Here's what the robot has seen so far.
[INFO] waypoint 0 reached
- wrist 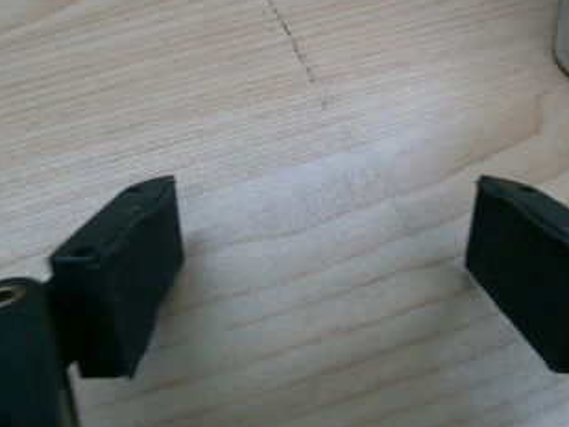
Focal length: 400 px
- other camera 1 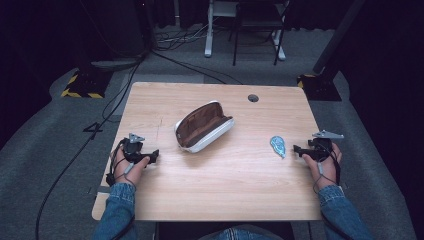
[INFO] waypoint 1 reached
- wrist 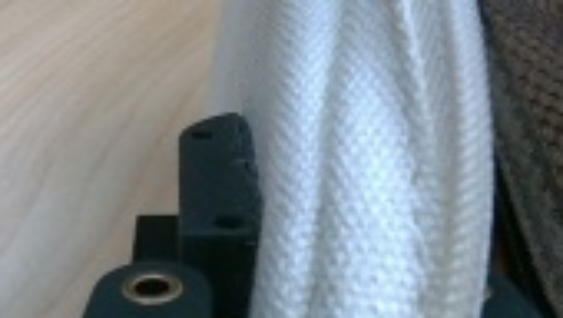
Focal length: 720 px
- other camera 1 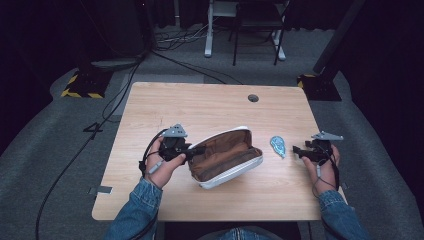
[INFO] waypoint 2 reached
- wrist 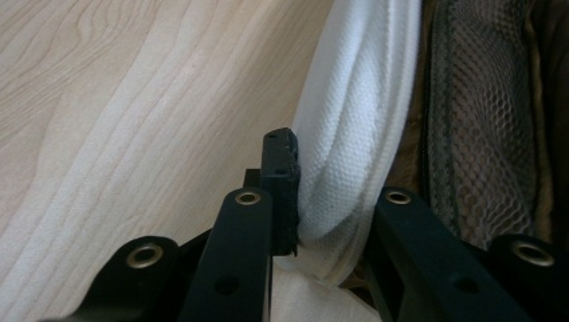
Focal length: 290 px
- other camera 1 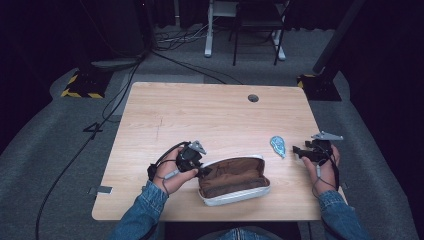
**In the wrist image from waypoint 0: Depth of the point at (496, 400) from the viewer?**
9.2 cm

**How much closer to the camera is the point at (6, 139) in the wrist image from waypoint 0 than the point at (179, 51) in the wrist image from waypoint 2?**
6.0 cm

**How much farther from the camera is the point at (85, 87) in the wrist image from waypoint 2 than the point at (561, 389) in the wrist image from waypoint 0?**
6.6 cm

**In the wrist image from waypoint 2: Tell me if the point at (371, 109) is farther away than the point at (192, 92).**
Nope

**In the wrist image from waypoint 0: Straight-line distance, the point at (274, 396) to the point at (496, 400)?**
5.2 cm

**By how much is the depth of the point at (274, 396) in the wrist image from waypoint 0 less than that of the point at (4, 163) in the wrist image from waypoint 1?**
16.8 cm

